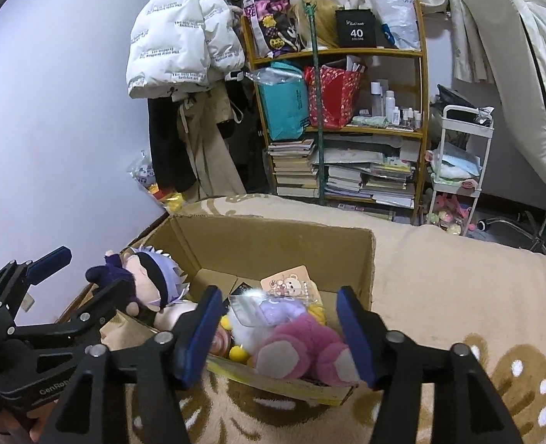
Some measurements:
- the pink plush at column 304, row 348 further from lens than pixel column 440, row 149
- No.
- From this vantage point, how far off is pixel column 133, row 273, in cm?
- 19.8cm.
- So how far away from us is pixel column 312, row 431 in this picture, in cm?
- 16.1cm.
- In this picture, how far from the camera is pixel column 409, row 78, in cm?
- 80.8cm.
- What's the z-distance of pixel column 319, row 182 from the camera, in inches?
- 38.9in.
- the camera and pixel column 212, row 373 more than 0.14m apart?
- Yes.
